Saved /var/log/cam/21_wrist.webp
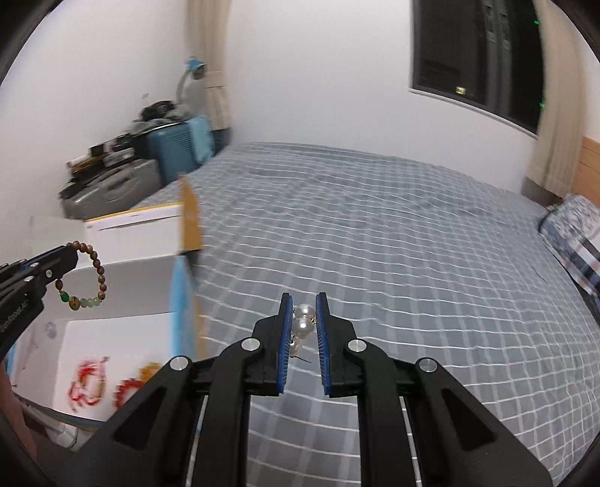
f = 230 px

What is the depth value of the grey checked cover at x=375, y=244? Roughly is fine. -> 57 cm.
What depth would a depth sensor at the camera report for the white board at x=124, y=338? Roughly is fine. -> 28 cm.
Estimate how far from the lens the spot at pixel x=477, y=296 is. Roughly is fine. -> 41 cm.
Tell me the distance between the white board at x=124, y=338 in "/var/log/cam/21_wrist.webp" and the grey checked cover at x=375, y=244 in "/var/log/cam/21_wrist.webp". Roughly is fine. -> 59 cm.
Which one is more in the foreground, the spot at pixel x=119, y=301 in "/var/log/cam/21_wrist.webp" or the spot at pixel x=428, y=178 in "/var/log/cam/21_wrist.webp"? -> The spot at pixel x=119, y=301 in "/var/log/cam/21_wrist.webp".
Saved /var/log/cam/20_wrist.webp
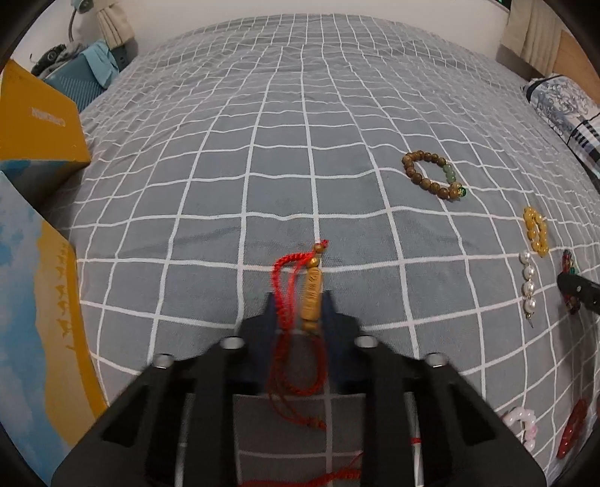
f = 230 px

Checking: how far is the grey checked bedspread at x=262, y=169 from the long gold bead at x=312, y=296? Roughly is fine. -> 11 cm.
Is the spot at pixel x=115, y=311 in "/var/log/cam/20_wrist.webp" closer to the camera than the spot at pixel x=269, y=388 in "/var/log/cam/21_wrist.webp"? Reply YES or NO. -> NO.
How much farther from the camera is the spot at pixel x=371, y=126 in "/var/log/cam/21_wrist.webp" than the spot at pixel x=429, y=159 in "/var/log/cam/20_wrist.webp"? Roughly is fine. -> 82 cm.
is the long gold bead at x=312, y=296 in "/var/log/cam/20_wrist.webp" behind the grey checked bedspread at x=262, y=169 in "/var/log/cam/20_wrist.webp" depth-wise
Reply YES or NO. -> NO.
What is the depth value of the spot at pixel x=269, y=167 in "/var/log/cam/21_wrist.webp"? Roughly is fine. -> 95 cm.
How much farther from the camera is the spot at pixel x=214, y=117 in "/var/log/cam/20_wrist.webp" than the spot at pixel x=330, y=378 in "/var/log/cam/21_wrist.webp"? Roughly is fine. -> 16 cm.
